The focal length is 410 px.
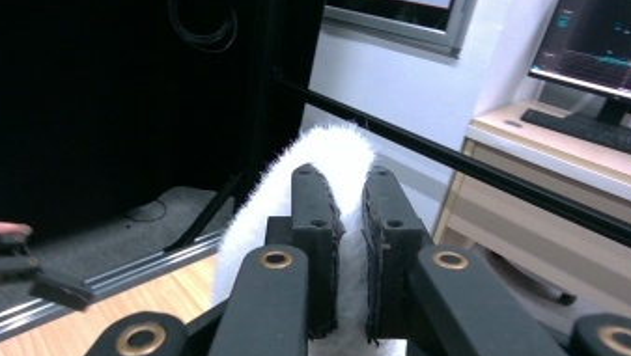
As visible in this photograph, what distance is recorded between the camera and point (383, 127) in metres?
1.204

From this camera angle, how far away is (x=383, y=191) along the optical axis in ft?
0.309

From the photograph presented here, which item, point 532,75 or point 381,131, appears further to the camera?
point 532,75

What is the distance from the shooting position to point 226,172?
190.0 cm

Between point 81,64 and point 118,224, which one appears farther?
point 118,224

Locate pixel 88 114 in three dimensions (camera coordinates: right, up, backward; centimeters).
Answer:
(-77.6, 21.8, -135.8)

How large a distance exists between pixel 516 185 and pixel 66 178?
4.722 ft

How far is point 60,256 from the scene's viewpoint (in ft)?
4.918

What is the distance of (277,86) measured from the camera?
145.4cm

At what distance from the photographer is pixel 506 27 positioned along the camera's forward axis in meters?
1.187

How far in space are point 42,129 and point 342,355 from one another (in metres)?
1.485

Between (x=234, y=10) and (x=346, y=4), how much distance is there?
41.1cm

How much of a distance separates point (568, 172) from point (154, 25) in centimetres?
137.3

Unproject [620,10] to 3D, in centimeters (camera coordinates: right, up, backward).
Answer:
(97.9, 54.0, -130.4)

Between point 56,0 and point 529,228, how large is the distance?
1.580 metres

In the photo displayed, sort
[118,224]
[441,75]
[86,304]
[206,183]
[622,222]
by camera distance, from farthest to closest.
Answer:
[206,183] > [118,224] > [441,75] > [622,222] > [86,304]

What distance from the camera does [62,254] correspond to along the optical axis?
1.507 metres

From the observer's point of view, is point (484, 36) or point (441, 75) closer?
point (484, 36)

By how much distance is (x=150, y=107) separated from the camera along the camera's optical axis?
4.954 feet

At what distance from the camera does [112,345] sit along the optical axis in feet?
0.172

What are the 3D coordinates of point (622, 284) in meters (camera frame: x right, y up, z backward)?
(0.877, -0.304, -1.178)

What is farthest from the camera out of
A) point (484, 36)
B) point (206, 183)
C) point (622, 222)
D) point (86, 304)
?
point (206, 183)

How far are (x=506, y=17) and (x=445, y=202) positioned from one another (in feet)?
2.074
